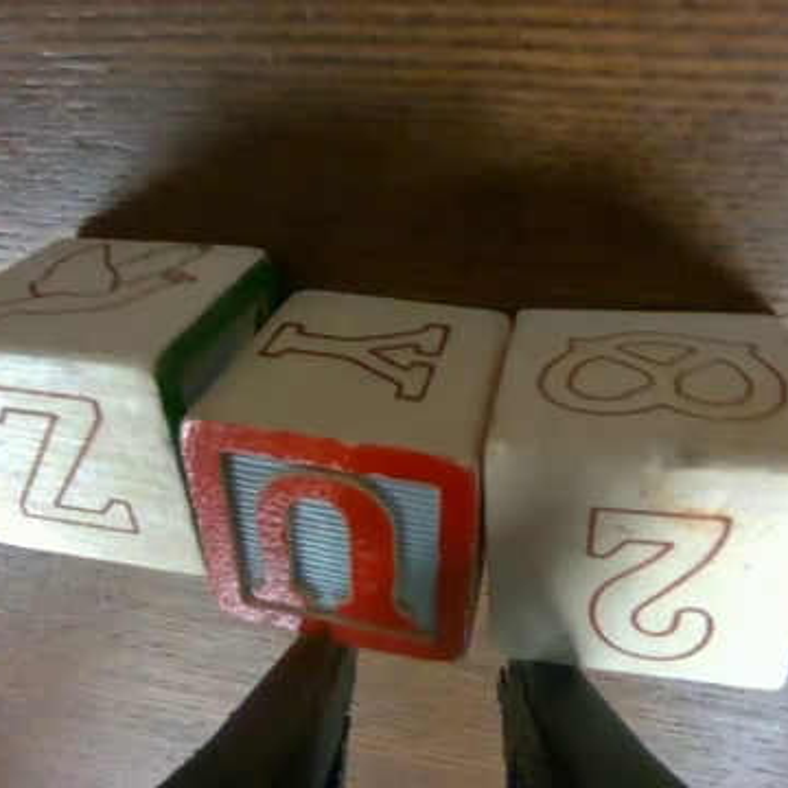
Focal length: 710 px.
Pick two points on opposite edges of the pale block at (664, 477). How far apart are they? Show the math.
Actual span ≈ 3.9 cm
Endpoints: (640, 673), (685, 313)
Span in pixels = √((685 - 640)² + (673 - 313)²) = 363 px
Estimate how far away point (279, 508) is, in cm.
7.1
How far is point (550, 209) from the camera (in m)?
0.081
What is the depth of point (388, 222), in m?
0.086
